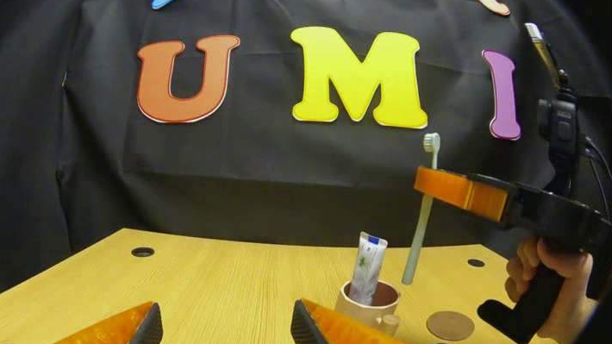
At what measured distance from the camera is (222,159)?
622 mm

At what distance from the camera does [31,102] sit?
0.40 meters

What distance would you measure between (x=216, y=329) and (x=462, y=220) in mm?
692

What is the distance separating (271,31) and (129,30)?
414 mm

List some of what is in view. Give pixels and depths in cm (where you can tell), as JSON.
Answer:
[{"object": "cup", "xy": [367, 314], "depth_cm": 25.5}, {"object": "tabletop", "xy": [216, 308], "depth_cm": 33.7}, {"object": "toothbrush", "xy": [421, 223]}]

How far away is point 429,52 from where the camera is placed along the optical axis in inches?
25.33

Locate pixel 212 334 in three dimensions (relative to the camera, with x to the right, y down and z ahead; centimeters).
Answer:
(-10.4, 23.3, 27.5)

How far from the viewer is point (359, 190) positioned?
63.9 cm

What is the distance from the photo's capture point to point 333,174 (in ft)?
2.08

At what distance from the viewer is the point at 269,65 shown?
64.1 cm

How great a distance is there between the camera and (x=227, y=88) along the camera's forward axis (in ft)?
2.07

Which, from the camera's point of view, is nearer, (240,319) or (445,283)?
(240,319)

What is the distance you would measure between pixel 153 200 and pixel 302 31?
62.9 cm

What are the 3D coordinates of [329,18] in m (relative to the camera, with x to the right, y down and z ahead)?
(0.095, -0.467, 0.643)

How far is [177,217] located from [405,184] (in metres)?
0.57

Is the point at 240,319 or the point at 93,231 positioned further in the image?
the point at 93,231

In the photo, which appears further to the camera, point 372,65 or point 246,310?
point 372,65

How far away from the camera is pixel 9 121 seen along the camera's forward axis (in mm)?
343
